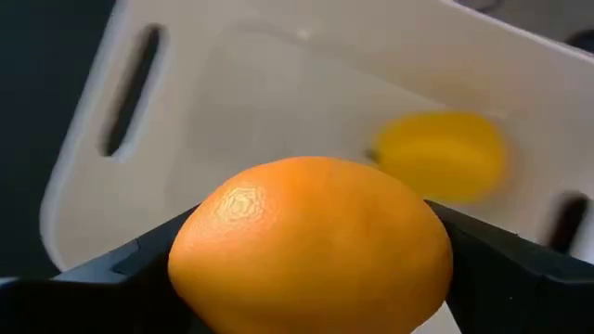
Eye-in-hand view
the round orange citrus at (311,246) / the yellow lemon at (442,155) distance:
0.118 m.
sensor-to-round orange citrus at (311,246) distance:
0.064 m.
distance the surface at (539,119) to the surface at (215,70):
0.172 m.
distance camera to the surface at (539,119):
0.148 m.
